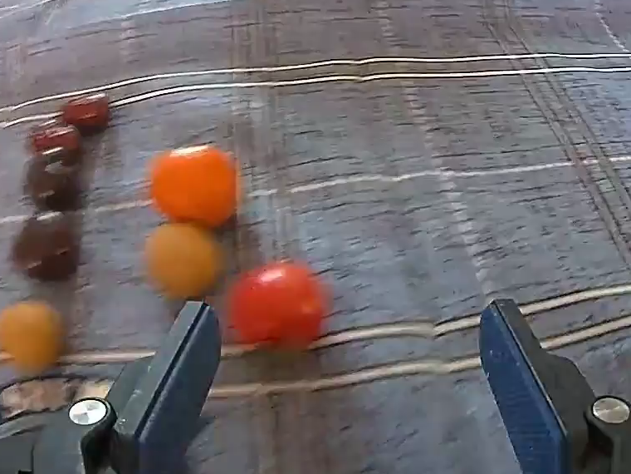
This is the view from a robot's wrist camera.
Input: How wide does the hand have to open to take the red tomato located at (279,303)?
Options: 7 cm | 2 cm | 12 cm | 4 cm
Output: 4 cm
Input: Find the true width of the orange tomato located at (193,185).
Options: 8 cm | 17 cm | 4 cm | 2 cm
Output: 4 cm
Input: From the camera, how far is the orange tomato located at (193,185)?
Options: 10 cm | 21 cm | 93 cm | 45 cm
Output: 21 cm
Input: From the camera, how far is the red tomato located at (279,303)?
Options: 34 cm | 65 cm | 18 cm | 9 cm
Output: 18 cm
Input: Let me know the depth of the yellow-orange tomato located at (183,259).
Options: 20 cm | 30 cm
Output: 20 cm
